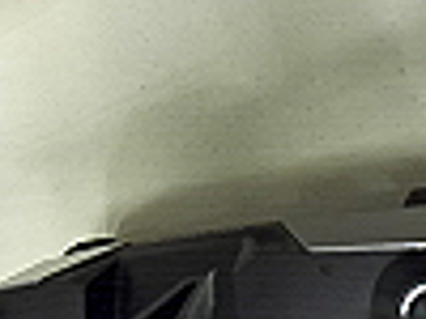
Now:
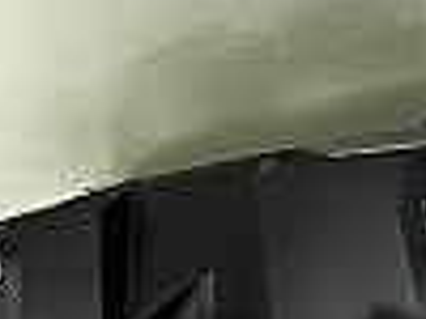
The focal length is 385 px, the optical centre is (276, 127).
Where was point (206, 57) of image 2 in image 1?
[197, 111]
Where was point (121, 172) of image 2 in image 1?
[114, 223]
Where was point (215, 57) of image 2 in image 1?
[206, 111]
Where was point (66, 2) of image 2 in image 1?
[62, 51]
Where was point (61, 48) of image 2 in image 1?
[57, 97]
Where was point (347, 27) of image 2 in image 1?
[334, 86]
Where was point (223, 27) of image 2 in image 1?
[214, 82]
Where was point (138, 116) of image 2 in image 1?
[131, 167]
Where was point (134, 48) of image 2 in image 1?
[127, 100]
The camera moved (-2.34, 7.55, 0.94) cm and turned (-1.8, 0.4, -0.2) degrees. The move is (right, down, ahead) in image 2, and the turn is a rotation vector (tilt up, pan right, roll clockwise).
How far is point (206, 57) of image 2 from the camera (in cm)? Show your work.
In image 1: (197, 111)
Lens distortion: small
With the camera's turn undone = (197, 111) rotated by (1.8, -0.4, 0.2) degrees = (194, 99)
Parallax in y = 99 - 57 = 42 px
Pixels from centre = 99 - 127 = -28 px
Depth = (focal length · move down - pixels from centre · move ahead) / parallax = (385 · 7.55 - (-28) · 0.94) / 42 = (2906.75 - (-26.32)) / 42 = 2933.07 / 42 = 69.8 cm
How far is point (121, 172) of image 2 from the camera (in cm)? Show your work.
In image 1: (114, 223)
Lens distortion: small
With the camera's turn undone = (114, 223) rotated by (1.8, -0.4, 0.2) degrees = (112, 210)
Parallax in y = 210 - 172 = 38 px
Pixels from centre = 210 - 127 = 83 px
Depth = (focal length · move down - pixels from centre · move ahead) / parallax = (385 · 7.55 - 83 · 0.94) / 38 = (2906.75 - 78.02) / 38 = 2828.73 / 38 = 74.4 cm
